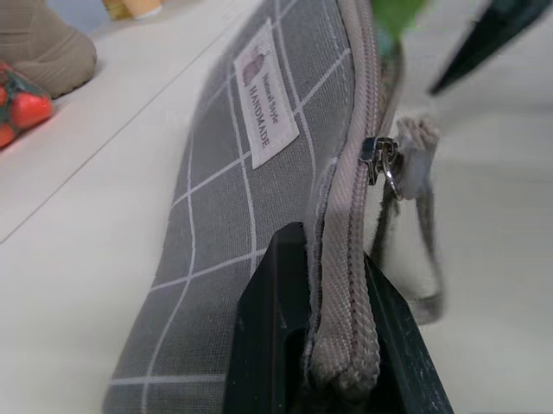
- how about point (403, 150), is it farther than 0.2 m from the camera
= No
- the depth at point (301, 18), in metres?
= 0.127
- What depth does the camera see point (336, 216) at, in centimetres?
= 7.0
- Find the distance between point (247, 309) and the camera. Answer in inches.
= 2.6
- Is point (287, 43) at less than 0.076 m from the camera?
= No
